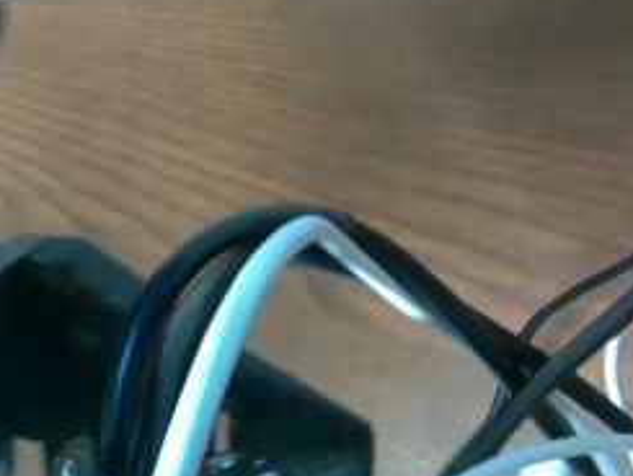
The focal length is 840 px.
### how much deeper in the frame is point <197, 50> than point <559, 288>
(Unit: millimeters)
121 millimetres.

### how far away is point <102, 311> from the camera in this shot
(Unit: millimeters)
168 millimetres.

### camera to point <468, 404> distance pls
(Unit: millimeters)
356 millimetres.

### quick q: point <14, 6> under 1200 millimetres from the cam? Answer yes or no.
Yes.

